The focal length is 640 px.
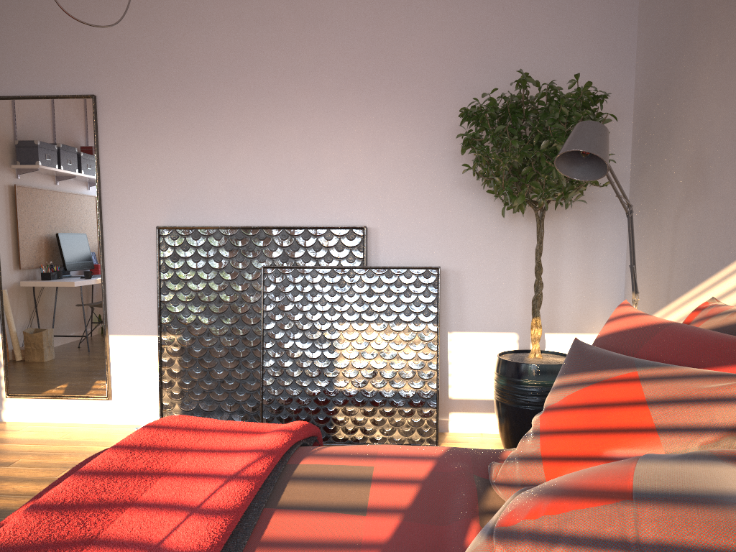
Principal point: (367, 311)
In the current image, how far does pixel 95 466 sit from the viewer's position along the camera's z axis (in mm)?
1536

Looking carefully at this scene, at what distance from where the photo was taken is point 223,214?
12.5 ft

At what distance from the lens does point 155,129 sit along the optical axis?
12.4ft

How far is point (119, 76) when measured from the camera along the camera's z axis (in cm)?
377

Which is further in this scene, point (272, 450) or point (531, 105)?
point (531, 105)

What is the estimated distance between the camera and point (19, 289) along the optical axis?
396 centimetres

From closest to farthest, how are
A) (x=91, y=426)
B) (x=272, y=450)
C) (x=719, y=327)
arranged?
(x=272, y=450) → (x=719, y=327) → (x=91, y=426)

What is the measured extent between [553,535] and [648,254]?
2.68m

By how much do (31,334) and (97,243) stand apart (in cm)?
73

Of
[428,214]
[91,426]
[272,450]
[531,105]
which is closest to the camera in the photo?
[272,450]

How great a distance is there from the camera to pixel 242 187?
12.4 ft

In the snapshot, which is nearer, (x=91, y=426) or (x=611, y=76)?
(x=611, y=76)

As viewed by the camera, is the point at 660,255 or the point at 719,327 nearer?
the point at 719,327

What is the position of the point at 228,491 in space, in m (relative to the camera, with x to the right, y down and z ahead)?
(-0.31, 0.40, 1.41)

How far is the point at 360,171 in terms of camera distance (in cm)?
372

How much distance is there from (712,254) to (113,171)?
128 inches

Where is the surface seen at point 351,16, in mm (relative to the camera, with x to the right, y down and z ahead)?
(-92, -1677, 3619)

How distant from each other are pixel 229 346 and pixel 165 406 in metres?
0.54

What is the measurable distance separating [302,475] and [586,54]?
297cm

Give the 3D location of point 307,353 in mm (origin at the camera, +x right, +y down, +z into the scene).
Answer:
(-349, 242, 3653)

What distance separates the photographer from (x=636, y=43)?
3521 mm

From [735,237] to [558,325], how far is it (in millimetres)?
1415

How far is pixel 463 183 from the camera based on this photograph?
12.1 feet
